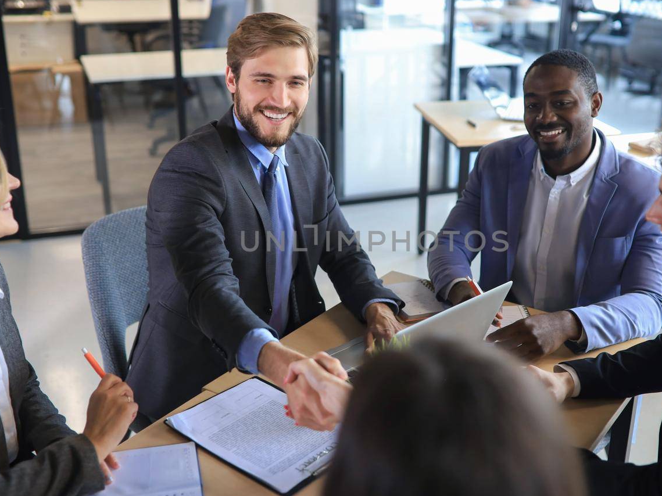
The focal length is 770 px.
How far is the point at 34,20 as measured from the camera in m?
4.16

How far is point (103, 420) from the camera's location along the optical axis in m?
1.40

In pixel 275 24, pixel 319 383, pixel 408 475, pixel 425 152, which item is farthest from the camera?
pixel 425 152

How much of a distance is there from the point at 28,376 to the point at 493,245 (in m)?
1.39

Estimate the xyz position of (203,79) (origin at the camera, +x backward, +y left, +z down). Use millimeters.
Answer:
(-4555, 747, -990)

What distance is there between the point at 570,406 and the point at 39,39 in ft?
11.9

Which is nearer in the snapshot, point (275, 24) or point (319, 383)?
point (319, 383)

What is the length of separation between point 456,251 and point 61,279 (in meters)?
2.58

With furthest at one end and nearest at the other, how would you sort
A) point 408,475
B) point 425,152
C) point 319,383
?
point 425,152
point 319,383
point 408,475

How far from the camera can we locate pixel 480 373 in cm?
55

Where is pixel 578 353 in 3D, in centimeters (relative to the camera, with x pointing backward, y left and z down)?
(-184, -60, 26)

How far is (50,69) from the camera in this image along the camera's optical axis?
432cm

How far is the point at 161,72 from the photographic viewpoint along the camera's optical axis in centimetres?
446

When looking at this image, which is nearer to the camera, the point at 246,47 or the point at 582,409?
the point at 582,409

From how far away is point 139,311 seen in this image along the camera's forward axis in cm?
217

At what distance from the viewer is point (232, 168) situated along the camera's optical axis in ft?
6.45

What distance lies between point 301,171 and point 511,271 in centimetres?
75

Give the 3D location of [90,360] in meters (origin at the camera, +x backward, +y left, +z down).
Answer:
(-1.49, 0.46, 0.21)

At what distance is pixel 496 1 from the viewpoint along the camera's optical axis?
4871 millimetres

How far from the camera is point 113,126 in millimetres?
4583

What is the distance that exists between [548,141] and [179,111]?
9.33ft

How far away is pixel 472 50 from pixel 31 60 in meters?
2.66

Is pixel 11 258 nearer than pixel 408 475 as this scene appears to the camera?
No
